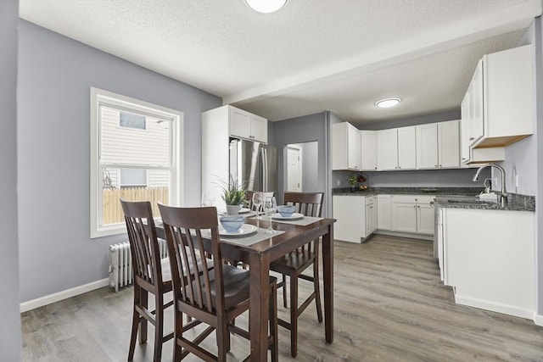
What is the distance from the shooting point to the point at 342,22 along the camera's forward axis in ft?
7.14

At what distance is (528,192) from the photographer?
2076 mm

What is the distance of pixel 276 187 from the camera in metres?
5.02

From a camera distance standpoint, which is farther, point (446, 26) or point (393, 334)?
point (446, 26)

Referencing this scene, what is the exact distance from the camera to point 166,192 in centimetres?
331

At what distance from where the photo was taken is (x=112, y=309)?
2127mm

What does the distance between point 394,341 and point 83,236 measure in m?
2.95

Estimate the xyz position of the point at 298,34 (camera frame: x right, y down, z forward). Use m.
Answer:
(0.26, -1.45, 2.35)

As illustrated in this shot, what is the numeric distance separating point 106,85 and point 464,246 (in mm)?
4012

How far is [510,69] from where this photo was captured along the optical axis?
6.66 feet

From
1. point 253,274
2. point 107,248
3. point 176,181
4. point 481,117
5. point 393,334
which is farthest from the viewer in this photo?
point 176,181

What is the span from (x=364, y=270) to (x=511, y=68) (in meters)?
2.50

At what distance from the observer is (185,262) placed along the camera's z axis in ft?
3.81

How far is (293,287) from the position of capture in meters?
1.56

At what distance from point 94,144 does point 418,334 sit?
3.41 metres

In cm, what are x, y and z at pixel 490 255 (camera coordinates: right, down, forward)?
(196, 67, 212)

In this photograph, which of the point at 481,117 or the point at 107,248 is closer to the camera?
the point at 481,117

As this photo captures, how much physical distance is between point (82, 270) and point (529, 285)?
4.09 meters

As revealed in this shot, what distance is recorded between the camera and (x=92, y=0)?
1.89 metres

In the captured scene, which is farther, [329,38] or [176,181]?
[176,181]

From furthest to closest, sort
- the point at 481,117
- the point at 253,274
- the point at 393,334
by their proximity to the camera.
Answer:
1. the point at 481,117
2. the point at 393,334
3. the point at 253,274

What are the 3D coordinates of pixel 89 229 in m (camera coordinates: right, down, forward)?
(-1.89, 0.50, 2.47)

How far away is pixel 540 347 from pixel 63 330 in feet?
11.4
